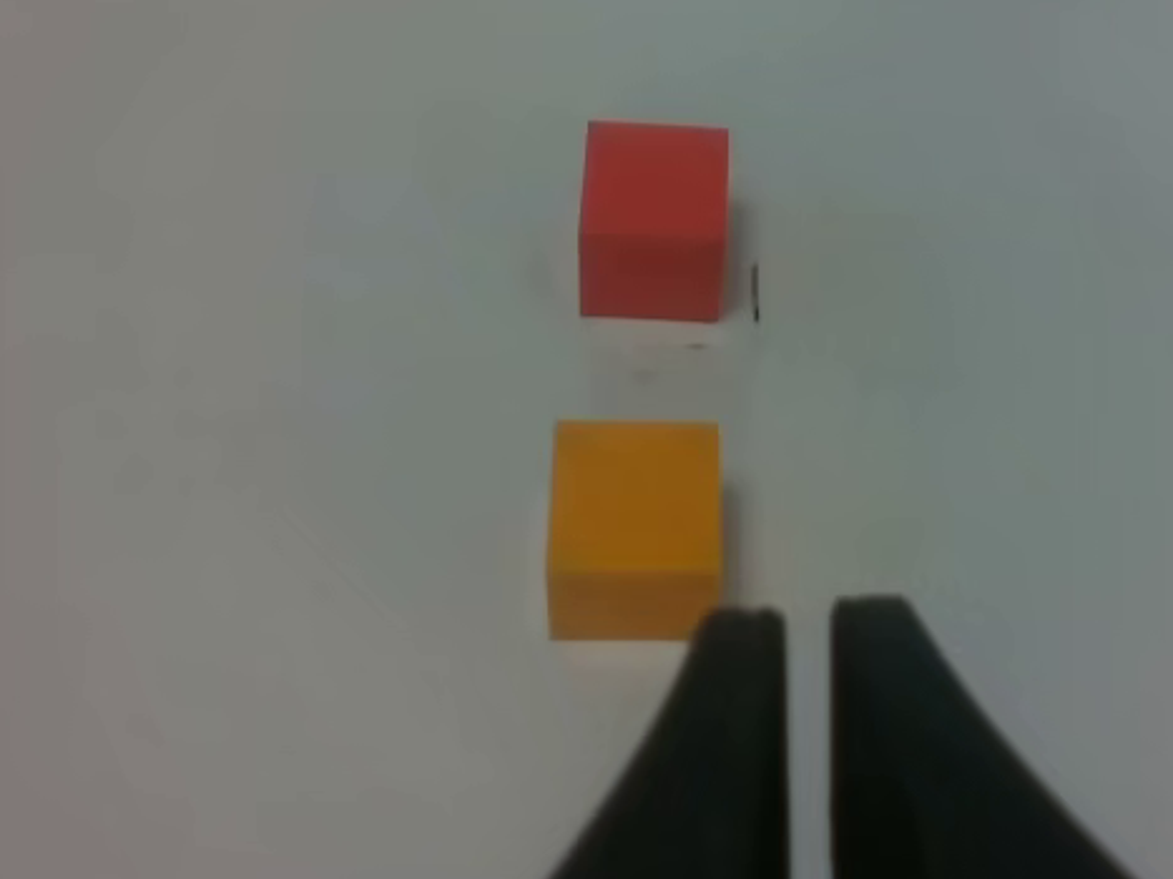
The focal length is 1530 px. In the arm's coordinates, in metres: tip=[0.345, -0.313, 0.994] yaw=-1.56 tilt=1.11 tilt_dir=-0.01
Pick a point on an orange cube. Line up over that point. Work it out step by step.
Orange cube: at (636, 528)
Spot straight below the gripper: below the picture
Gap right in the picture ≈ -0.014 m
Gap up in the picture ≈ 0.136 m
Picture right, in the arm's axes = (cos(yaw), sin(yaw)) = (cos(-1.56), sin(-1.56)) = (0.011, -1.000)
Picture up, in the arm's axes = (-sin(yaw), cos(yaw)) = (1.000, 0.011)
Move = gap right · picture right + gap up · picture up = -0.014 · (0.011, -1.000) + 0.136 · (1.000, 0.011) = (0.136, 0.015) m
Target = tip + move = (0.345, -0.313) + (0.136, 0.015) = (0.481, -0.298) m
Length of the move = √(0.136² + 0.015²) = 0.137 m
Lined up already (within 0.02 m)? 0.137 ≥ 0.02, so no
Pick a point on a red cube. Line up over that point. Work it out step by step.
Red cube: at (656, 214)
Spot straight below the gripper: below the picture
Gap right in the picture ≈ -0.011 m
Gap up in the picture ≈ 0.231 m
Picture right, in the arm's axes = (cos(yaw), sin(yaw)) = (cos(-1.56), sin(-1.56)) = (0.011, -1.000)
Picture up, in the arm's axes = (-sin(yaw), cos(yaw)) = (1.000, 0.011)
Move = gap right · picture right + gap up · picture up = -0.011 · (0.011, -1.000) + 0.231 · (1.000, 0.011) = (0.231, 0.014) m
Target = tip + move = (0.345, -0.313) + (0.231, 0.014) = (0.576, -0.299) m
Length of the move = √(0.231² + 0.014²) = 0.231 m
Lined up already (within 0.02 m)? 0.231 ≥ 0.02, so no
